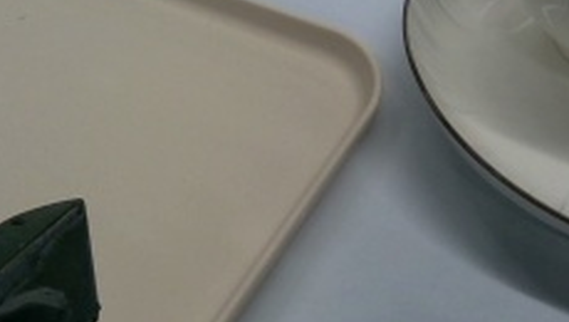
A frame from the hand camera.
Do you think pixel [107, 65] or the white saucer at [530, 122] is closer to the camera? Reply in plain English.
Looks like the white saucer at [530, 122].

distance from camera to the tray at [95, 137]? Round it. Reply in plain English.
Around 22 centimetres.

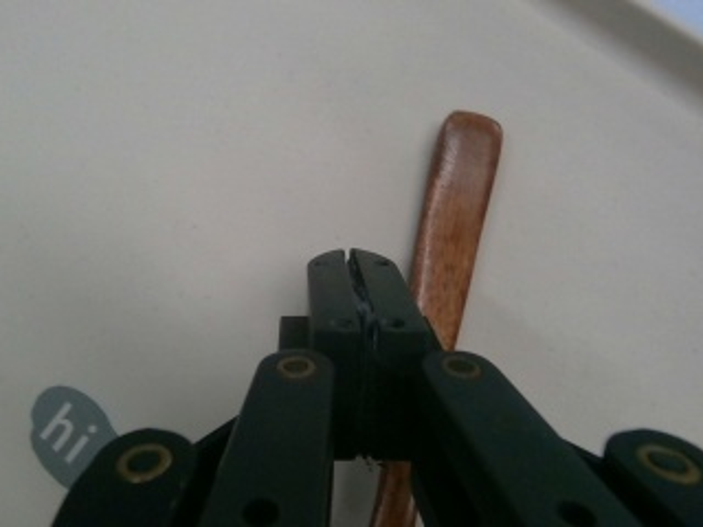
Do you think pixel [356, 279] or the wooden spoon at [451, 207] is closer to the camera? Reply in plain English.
Looks like pixel [356, 279].

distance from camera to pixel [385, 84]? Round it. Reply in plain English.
Around 14 centimetres.

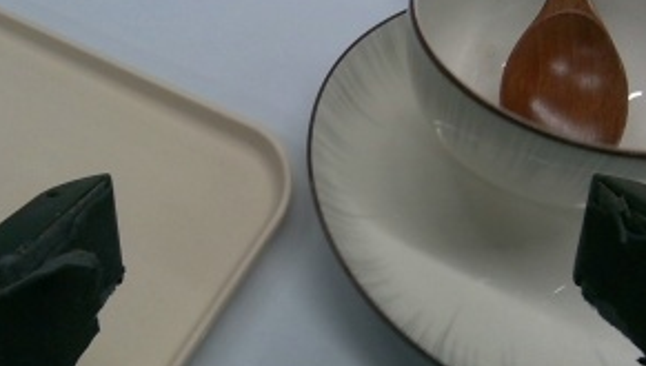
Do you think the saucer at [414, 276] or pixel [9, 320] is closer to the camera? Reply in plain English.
Looks like pixel [9, 320].

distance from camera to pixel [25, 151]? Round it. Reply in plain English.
Around 22 centimetres.

